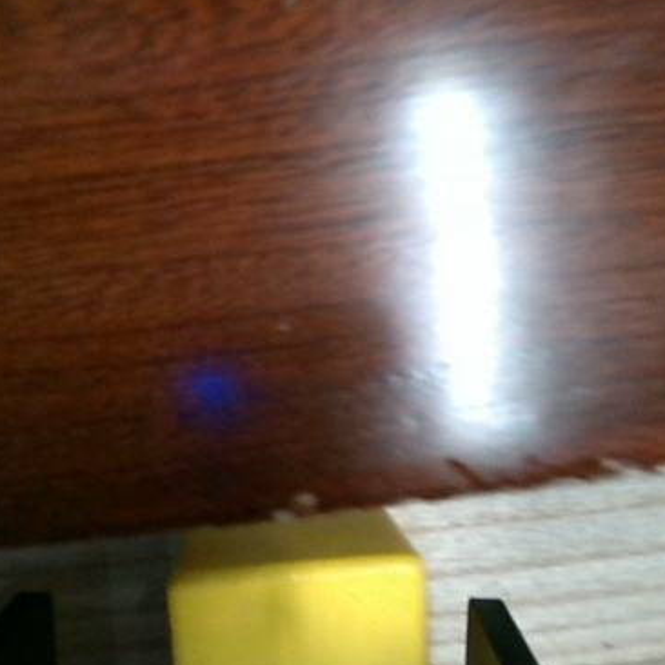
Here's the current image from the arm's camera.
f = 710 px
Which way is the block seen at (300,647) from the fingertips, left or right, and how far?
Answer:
right: 0.008 m
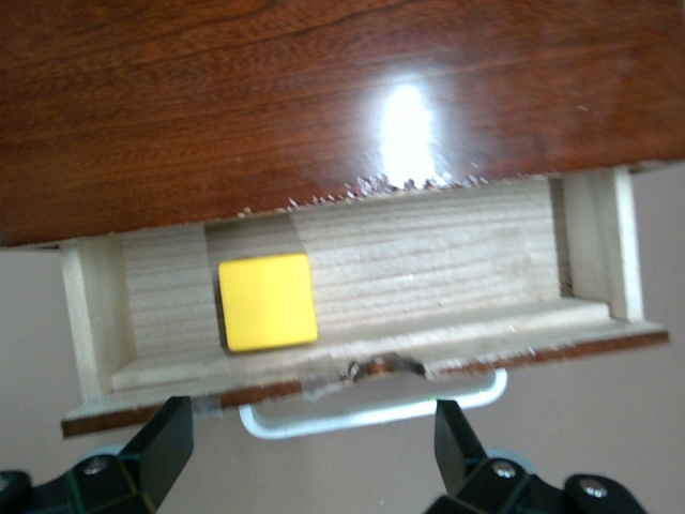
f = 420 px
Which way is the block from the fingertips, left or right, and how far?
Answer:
left: 0.030 m
